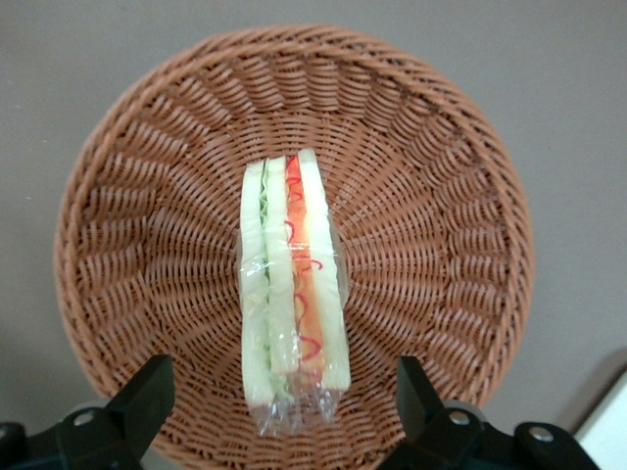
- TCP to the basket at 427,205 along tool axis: 11.6 cm.
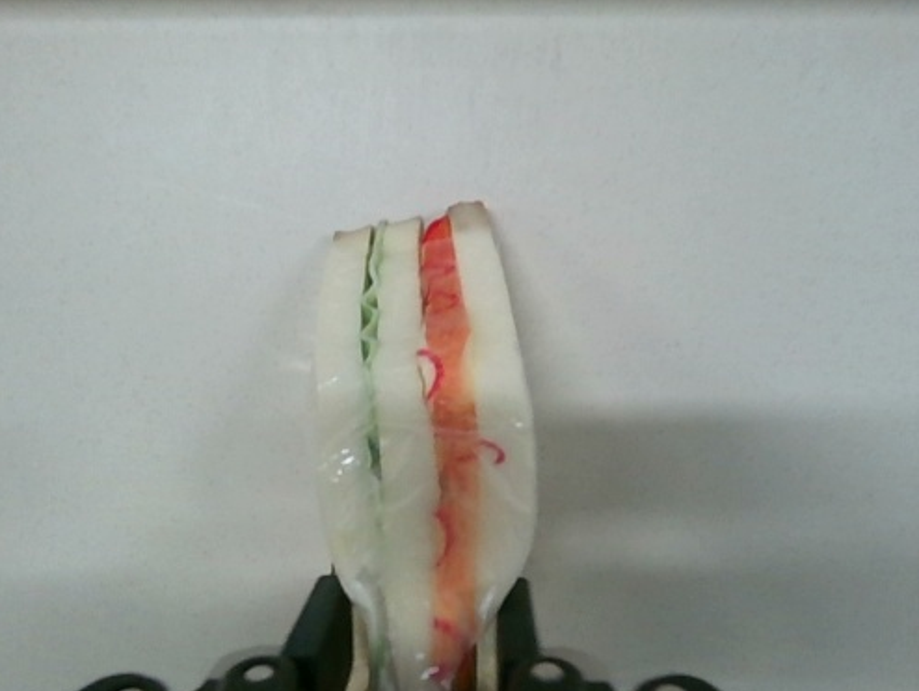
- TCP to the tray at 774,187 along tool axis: 7.0 cm.
